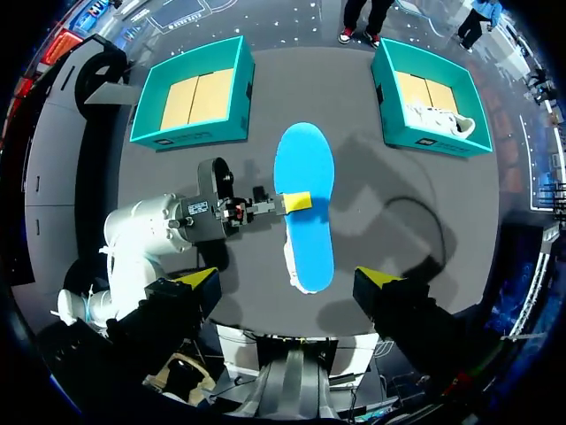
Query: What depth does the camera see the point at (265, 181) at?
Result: Maybe 50.8 cm.
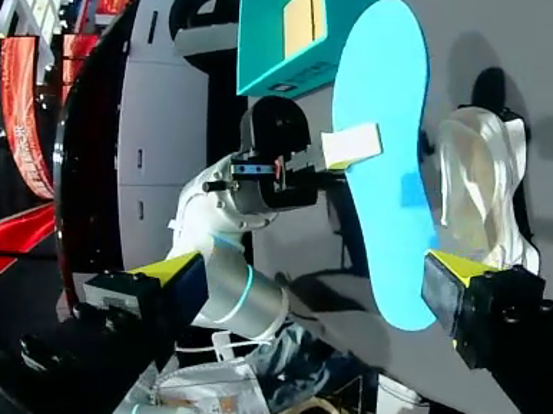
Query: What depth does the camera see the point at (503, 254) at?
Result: Maybe 24.3 cm.
